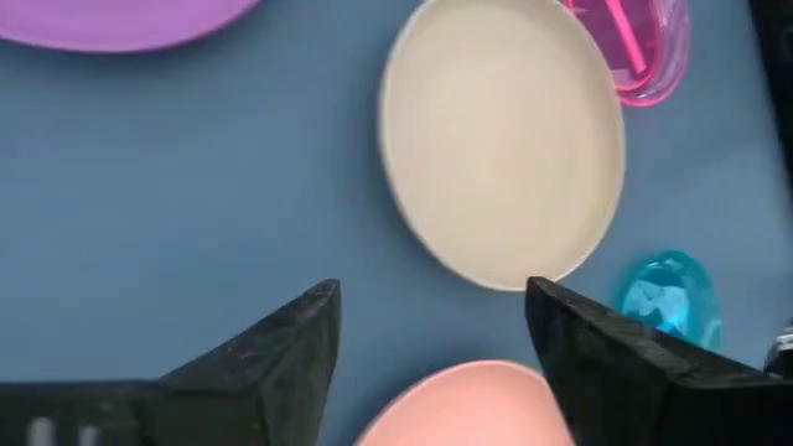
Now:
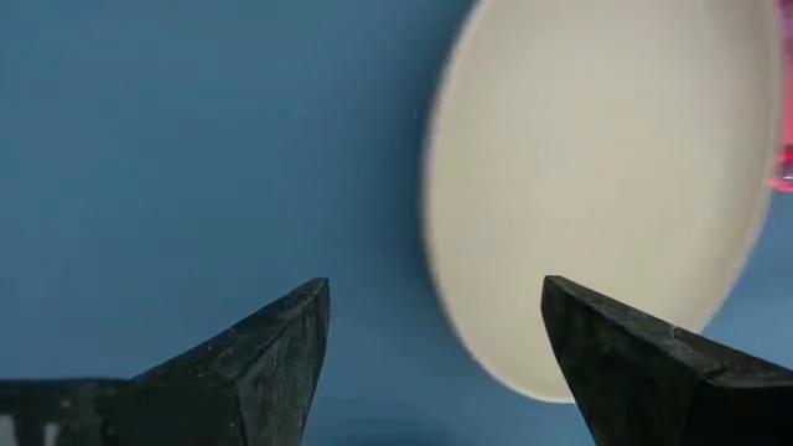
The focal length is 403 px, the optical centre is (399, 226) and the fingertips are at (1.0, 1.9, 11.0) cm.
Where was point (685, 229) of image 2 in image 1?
[578, 153]
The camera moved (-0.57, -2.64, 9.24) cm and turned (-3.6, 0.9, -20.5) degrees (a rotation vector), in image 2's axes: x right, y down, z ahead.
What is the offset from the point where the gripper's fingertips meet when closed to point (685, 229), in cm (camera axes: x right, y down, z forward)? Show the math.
Same point in image 1: (578, 153)
Lens distortion: small
With the camera's turn undone = (578, 153) rotated by (3.6, -0.9, 20.5) degrees = (591, 194)
Shift in x = 591 - 685 = -94 px
Pixels from centre = 591 - 399 = 192 px
Depth = (focal length × move right - pixels from centre × move ahead) / shift = (403 × (-0.57) - 192 × 9.24) / (-94) = (-229.71 - 1774.08) / (-94) = -2003.79 / (-94) = 21.3 cm
Right of the camera ≈ 15.3 cm
Down from the camera ≈ 0.2 cm
From the fingertips = (right, down, depth) - fingertips = (15.3, 0.2, 21.3) - (1.0, 1.9, 11.0) = (14.3, -1.7, 10.3) cm
Would the fingertips close on that exact spot? no
